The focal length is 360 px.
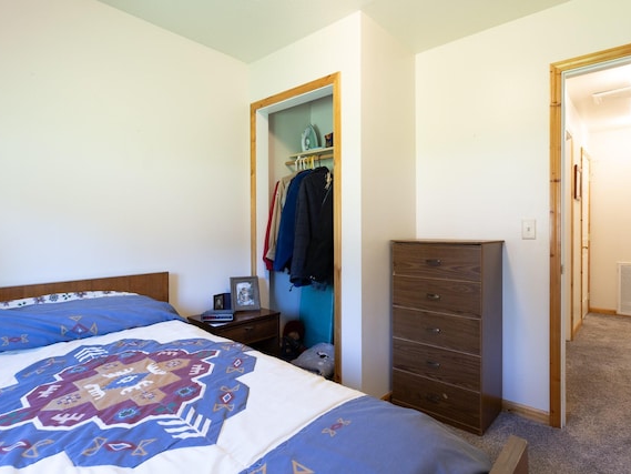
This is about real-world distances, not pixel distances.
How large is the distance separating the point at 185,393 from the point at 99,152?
1.66 metres

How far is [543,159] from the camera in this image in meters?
2.07

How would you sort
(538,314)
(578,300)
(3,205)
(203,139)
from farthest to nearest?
(578,300) → (203,139) → (538,314) → (3,205)

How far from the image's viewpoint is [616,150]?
4.48 metres

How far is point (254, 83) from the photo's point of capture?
9.27 feet

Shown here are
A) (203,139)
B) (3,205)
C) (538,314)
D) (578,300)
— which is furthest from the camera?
(578,300)

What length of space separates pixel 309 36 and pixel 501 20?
3.96 feet

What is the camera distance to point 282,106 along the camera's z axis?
2.70 meters

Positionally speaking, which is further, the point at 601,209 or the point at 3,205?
the point at 601,209

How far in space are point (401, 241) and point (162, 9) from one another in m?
2.01

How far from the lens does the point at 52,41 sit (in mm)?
1931

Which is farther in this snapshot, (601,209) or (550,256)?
(601,209)

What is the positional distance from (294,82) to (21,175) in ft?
5.55

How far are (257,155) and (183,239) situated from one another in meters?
0.89

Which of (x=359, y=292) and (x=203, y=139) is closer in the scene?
(x=359, y=292)

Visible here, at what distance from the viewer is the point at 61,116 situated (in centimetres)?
196

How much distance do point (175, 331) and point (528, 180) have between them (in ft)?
7.07

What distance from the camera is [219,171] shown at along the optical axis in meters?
2.67

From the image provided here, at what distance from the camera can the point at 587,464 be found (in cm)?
167

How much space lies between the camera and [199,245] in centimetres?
256

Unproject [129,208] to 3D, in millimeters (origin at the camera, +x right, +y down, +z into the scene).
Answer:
(-1148, -178, 2210)

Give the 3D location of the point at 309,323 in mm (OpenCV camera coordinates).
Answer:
(-45, 723, 2972)

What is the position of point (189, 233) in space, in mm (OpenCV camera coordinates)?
(-883, -24, 2500)
